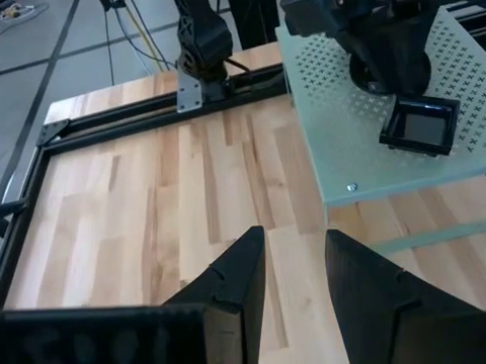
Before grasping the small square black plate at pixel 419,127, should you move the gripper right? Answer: Yes.
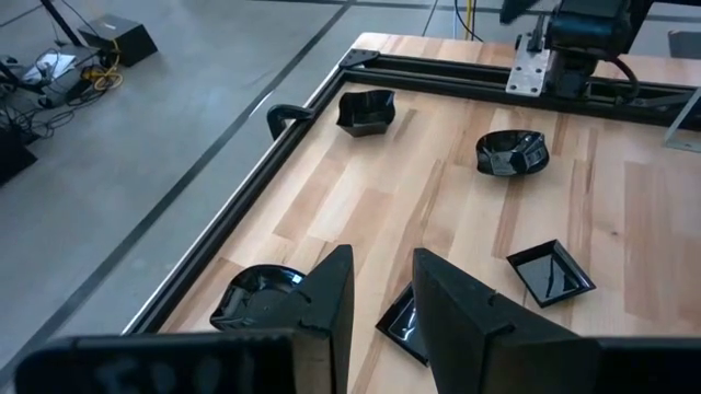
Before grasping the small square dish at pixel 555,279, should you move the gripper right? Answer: Yes.
